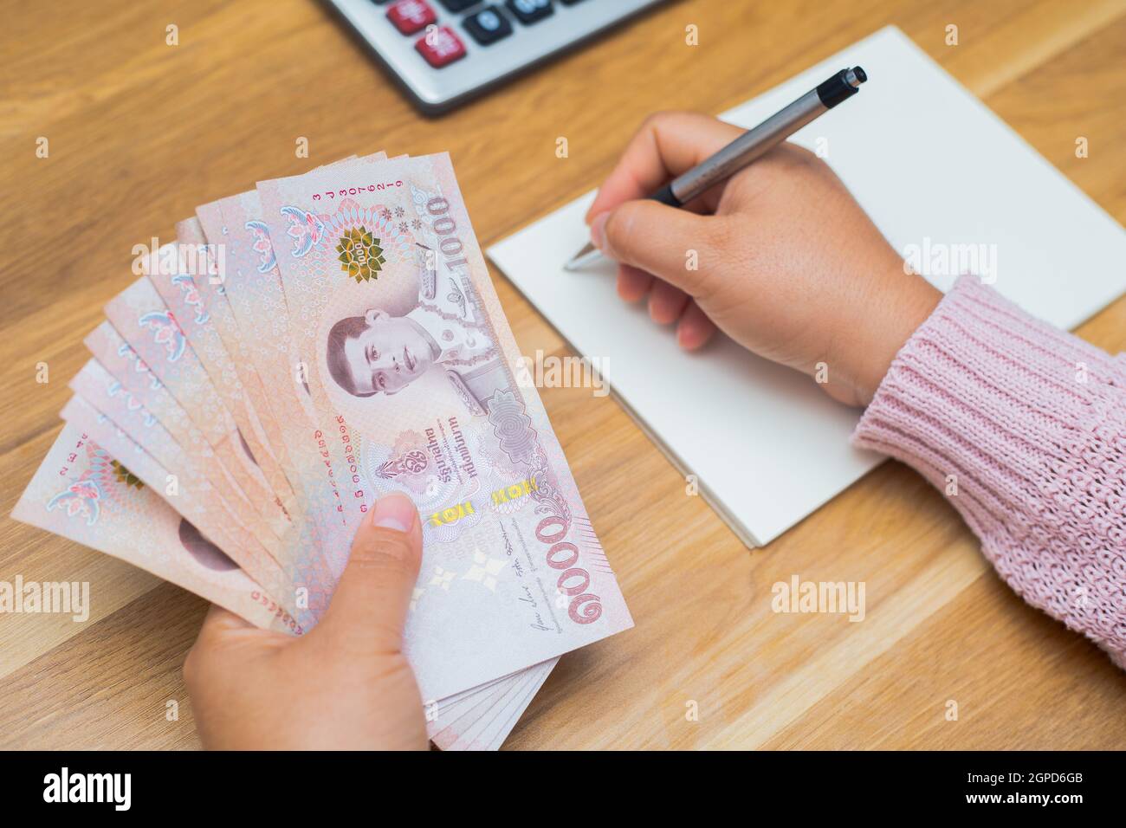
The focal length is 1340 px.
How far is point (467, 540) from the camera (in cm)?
40.5
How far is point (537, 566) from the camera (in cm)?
40.7
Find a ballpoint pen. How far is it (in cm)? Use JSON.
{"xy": [747, 148], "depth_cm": 44.4}
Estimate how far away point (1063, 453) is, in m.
0.411
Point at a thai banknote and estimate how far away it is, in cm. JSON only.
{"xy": [438, 416], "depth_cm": 41.6}
